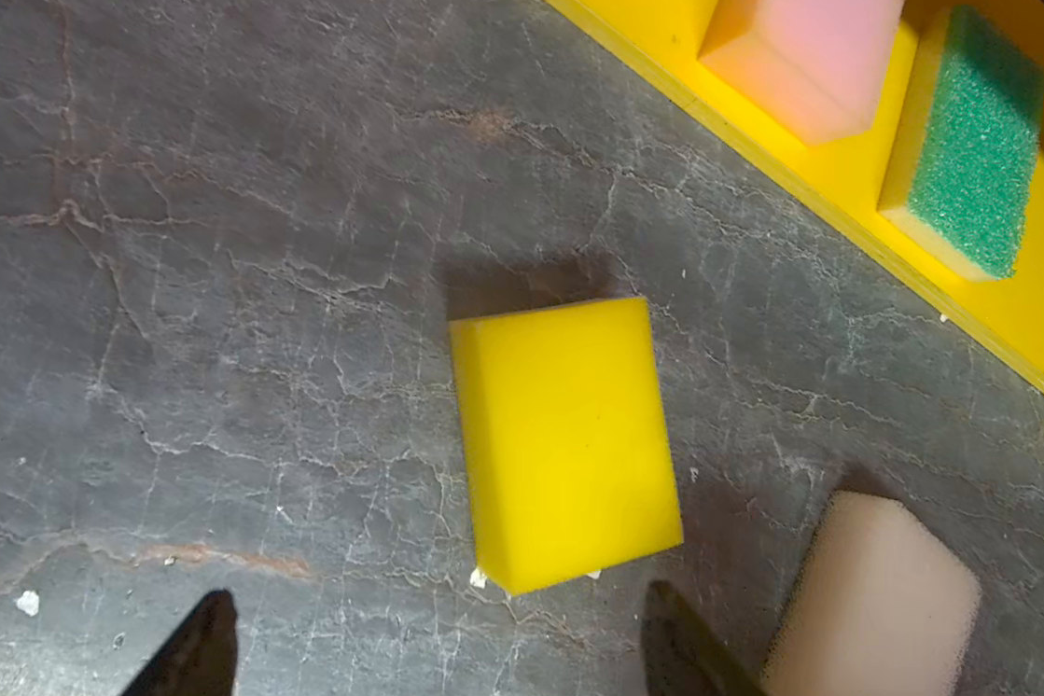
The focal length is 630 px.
If the photo is cropped starting at the lower edge, would the small yellow sponge at 561,407 be removed before the green sponge at 965,142?
yes
Would a coin placed midway between the green sponge at 965,142 and the small yellow sponge at 561,407 be on the left of the small yellow sponge at 561,407 in the photo?
no
Which direction, left or right in the image, do you nudge the small yellow sponge at 561,407 to move it nearer the white sponge at 866,655?
right
